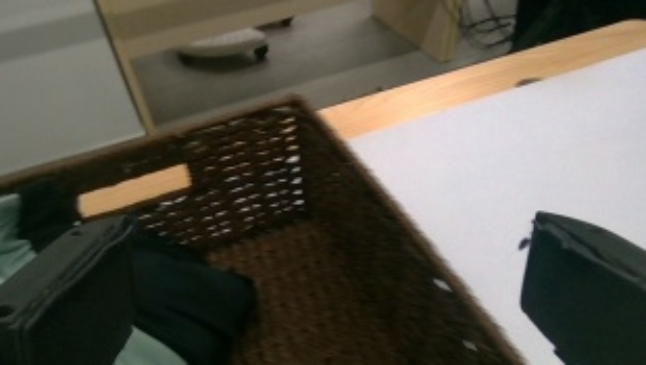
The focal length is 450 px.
farther object (the spot at (232,328) | the spot at (180,195)) ... the spot at (180,195)
Distance (the spot at (542,357), the dark garment @ (180,307)) ... 233 millimetres
the spot at (409,99) range from camera ... 578 millimetres
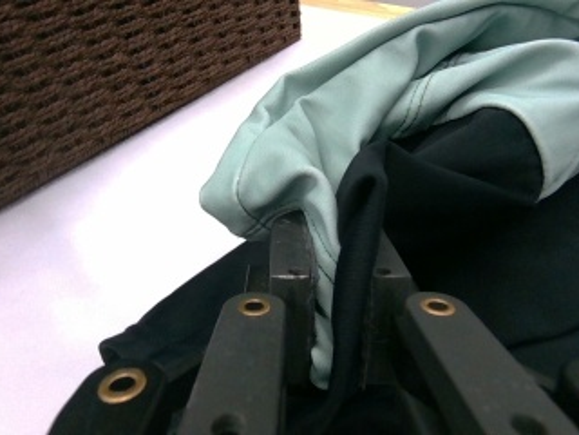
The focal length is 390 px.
farther object (the spot at (304,205) | the spot at (243,305)) ... the spot at (304,205)
Distance (the garment @ (447,109), the spot at (243,305)) ... 83 millimetres
the garment @ (447,109) range from camera ... 113 millimetres
